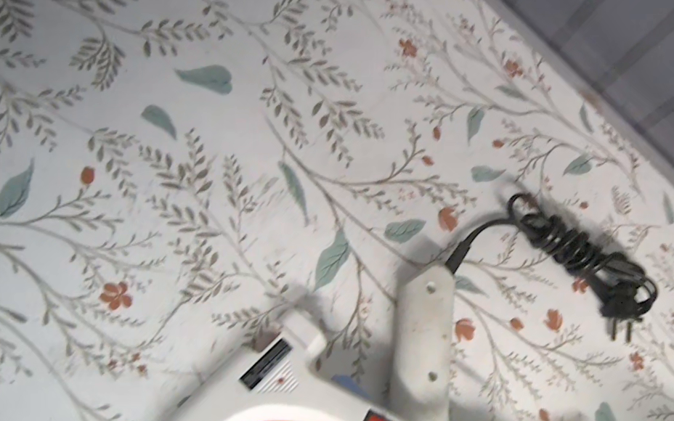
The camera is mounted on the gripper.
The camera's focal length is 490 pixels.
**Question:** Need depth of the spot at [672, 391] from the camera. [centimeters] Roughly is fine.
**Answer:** 33 cm

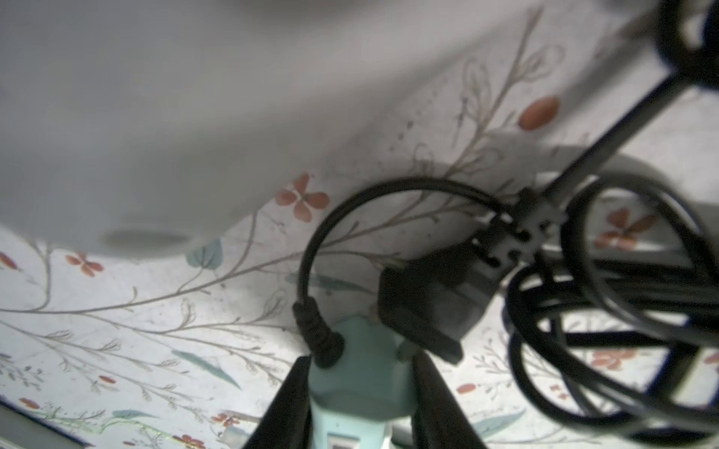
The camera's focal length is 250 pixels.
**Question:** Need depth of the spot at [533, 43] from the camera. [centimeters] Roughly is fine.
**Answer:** 5 cm

